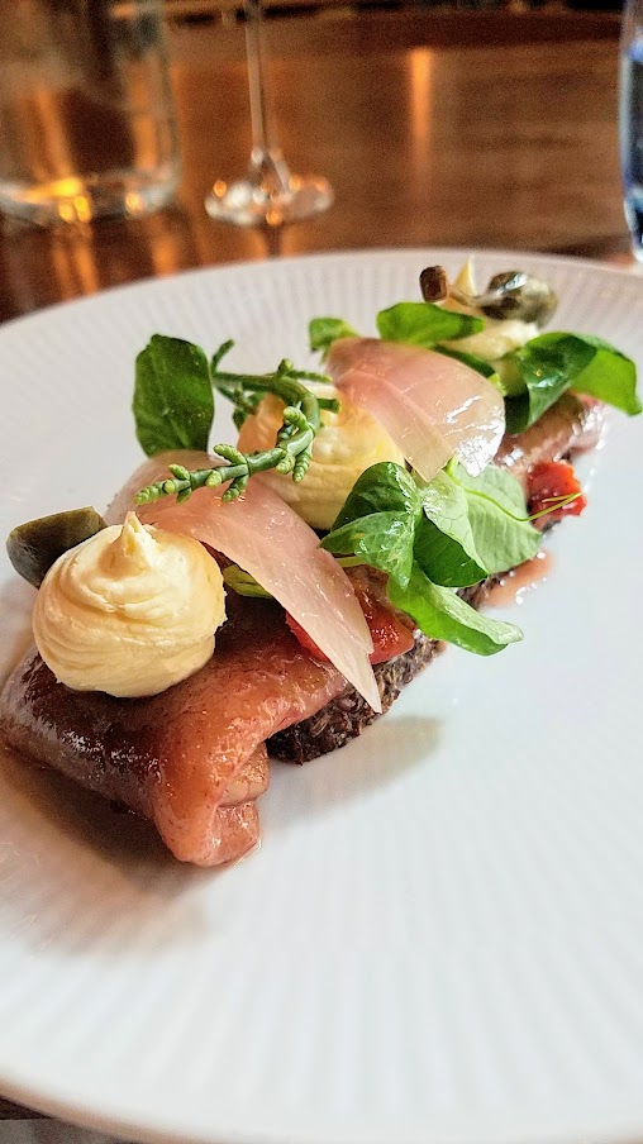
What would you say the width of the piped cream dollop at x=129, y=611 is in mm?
30
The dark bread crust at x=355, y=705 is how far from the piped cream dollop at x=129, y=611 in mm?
50
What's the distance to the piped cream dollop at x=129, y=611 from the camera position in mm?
228
